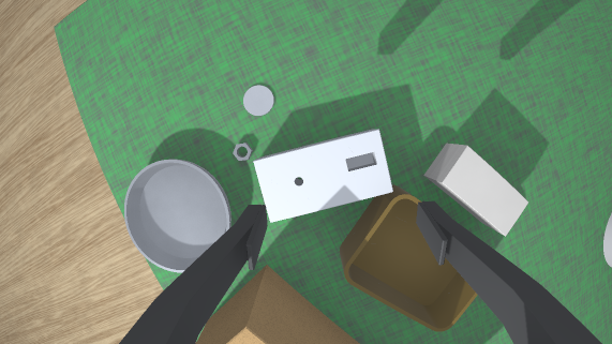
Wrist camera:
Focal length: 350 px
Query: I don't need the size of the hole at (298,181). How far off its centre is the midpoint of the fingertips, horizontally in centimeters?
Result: 2.6
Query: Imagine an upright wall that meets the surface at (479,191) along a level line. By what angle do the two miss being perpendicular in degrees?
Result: 0
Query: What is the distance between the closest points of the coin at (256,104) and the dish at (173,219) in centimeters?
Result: 5.5
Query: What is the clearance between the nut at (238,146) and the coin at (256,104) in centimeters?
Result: 2.2
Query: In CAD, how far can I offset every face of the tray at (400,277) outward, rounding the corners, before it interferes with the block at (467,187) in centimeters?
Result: 1.6
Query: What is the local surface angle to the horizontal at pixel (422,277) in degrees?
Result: 0
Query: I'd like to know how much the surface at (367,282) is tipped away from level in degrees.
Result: 90
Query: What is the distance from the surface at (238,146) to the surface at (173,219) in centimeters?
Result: 8.4
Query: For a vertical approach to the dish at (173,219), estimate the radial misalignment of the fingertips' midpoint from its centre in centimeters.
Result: 12.5
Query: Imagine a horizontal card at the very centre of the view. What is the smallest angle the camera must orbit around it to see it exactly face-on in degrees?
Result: 7
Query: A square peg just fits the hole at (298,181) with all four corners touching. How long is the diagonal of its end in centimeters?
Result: 0.6
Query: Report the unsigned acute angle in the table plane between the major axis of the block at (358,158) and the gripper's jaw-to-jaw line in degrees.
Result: 13
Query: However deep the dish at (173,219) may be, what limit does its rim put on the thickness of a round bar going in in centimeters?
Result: 8.7
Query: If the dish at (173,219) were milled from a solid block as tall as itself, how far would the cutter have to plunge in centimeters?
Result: 1.7
